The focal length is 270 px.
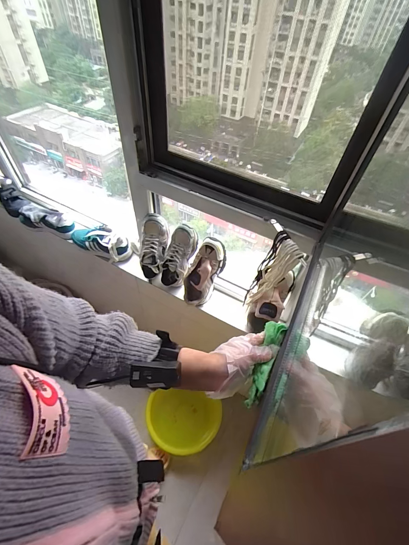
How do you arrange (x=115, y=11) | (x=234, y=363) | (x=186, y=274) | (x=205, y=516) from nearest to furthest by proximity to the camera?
(x=234, y=363) → (x=115, y=11) → (x=186, y=274) → (x=205, y=516)

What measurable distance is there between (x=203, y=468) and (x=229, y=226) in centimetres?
111.7

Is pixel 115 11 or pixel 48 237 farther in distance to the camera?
pixel 48 237

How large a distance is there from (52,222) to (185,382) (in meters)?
1.026

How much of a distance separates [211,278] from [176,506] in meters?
1.005

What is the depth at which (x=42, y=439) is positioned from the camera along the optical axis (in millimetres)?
206

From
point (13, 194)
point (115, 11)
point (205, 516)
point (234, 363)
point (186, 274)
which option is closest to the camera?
point (234, 363)

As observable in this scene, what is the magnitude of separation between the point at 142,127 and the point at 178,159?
13.3 cm

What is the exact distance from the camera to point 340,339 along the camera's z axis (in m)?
0.767

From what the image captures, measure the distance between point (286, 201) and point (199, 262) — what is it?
34.9 cm

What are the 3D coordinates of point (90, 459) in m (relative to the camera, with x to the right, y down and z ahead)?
(-0.113, 0.186, 0.265)

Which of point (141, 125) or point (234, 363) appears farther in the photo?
point (141, 125)

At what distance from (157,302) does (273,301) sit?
0.533m

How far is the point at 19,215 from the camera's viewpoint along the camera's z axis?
120.2 cm

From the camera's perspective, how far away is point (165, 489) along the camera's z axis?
1.186m

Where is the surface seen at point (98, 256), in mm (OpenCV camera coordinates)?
(-454, -67, 1148)

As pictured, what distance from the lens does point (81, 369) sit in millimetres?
376

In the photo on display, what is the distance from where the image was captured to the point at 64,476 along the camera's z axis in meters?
0.225

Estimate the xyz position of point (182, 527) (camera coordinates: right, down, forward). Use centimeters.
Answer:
(-9.1, 103.3, 108.1)

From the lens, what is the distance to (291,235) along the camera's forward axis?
2.384ft

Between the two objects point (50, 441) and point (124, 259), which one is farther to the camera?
point (124, 259)

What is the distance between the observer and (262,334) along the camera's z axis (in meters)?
0.464

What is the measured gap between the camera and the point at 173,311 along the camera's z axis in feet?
3.802
